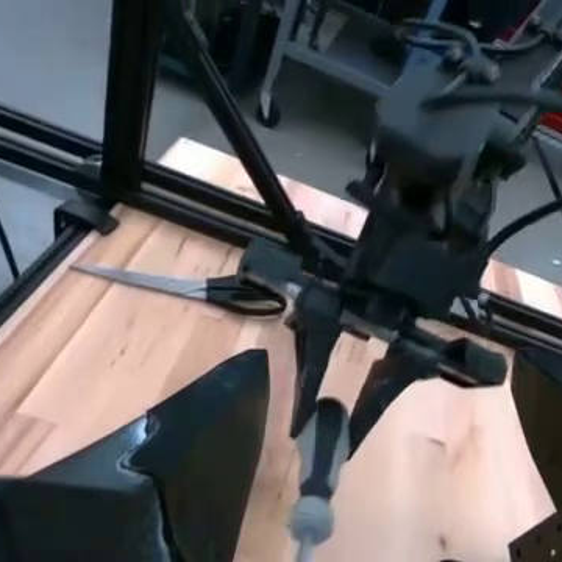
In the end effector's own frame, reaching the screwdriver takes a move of 0.8 in left, 5.0 in down and 5.6 in forward.
